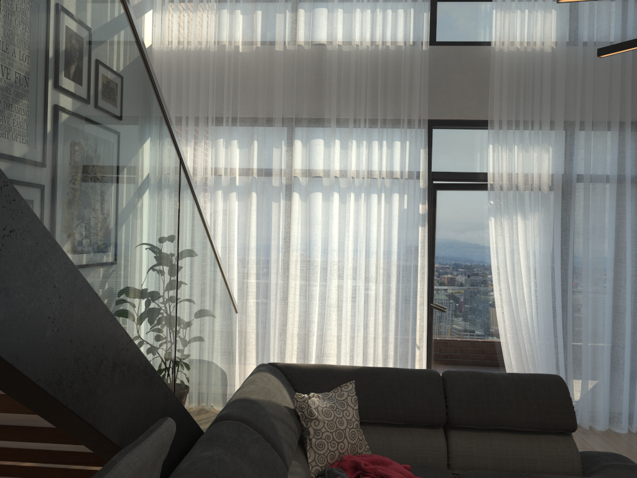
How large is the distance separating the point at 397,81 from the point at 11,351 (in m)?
4.07

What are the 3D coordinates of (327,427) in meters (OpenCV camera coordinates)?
(0.04, 0.89, 2.59)

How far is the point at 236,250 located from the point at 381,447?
2254 mm

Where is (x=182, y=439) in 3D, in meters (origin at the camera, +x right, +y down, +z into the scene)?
(-0.50, 0.74, 2.03)

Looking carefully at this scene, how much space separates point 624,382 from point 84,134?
4.40 m

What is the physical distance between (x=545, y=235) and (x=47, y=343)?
399cm

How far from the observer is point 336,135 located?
183 inches

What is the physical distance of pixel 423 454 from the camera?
274 centimetres

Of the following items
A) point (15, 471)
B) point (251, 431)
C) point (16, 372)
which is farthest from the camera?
point (15, 471)

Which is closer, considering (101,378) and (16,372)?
(16,372)

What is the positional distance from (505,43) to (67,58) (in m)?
3.91

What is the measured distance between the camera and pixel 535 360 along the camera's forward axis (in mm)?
4241

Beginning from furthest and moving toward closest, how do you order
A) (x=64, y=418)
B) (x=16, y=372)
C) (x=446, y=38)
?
(x=446, y=38), (x=64, y=418), (x=16, y=372)

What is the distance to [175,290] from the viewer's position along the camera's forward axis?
204 centimetres

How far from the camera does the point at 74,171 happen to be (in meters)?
1.30

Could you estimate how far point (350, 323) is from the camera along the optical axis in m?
4.51

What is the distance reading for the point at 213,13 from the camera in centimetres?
453

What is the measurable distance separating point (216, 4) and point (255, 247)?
6.64 feet

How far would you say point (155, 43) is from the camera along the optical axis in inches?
181

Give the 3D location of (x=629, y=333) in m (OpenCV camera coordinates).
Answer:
(2.42, 0.74, 4.30)

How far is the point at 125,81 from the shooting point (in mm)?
1565

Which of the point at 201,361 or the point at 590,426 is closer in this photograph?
the point at 201,361

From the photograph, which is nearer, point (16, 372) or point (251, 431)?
point (16, 372)
